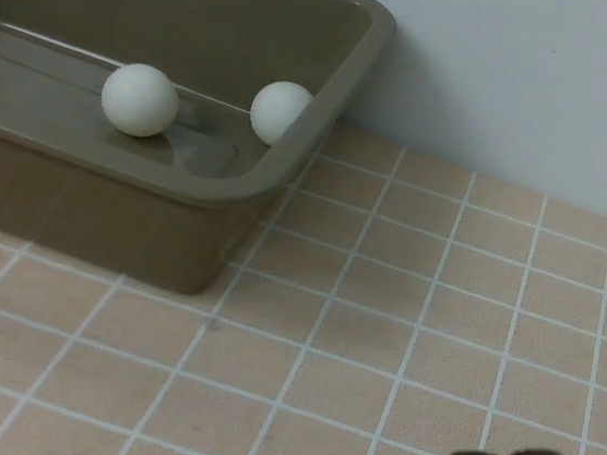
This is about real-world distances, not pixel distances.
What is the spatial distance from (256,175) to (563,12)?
229 mm

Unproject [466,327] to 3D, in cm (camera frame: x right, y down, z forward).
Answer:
(8.6, 5.3, 51.8)

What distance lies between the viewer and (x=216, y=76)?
635mm

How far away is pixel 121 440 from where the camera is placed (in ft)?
1.425

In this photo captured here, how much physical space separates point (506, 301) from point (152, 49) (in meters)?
0.272

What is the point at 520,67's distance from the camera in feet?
1.925

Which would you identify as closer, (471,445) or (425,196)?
(471,445)

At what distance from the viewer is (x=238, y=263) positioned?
0.530 metres

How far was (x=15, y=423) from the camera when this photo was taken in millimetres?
435

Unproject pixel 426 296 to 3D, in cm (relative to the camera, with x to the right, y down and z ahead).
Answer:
(6.6, 3.7, 53.3)

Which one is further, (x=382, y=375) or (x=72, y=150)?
(x=382, y=375)

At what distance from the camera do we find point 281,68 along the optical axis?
2.025 feet

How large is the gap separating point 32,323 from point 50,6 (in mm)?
250

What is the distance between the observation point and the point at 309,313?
0.510 meters

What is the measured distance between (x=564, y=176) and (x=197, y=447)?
0.306m

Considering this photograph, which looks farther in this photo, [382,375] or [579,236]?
[579,236]

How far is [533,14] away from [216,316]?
251 mm

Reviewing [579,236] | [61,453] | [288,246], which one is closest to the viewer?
[61,453]

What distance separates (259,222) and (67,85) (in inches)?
6.11

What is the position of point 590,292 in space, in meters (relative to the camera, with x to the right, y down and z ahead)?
(0.165, 0.038, 0.557)

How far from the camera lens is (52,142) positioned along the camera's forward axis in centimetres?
43.8

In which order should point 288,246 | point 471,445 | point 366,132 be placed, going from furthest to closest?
point 366,132 > point 288,246 > point 471,445

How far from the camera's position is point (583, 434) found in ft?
1.544
